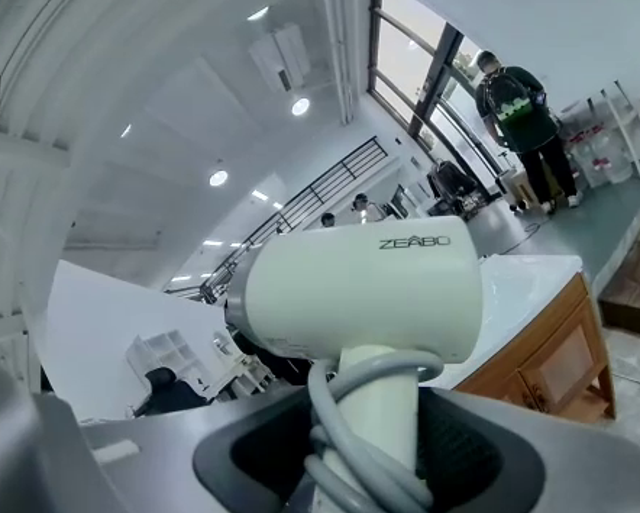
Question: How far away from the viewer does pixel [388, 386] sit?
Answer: Pixel [388, 386] appears at a camera distance of 0.077 meters.

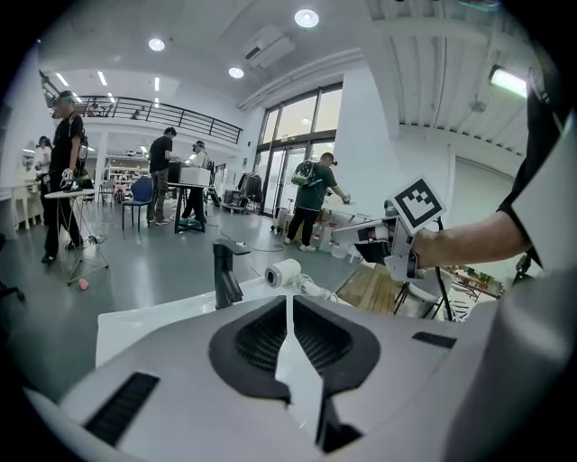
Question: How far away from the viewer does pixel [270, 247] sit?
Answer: Pixel [270, 247] appears at a camera distance of 2.047 meters.

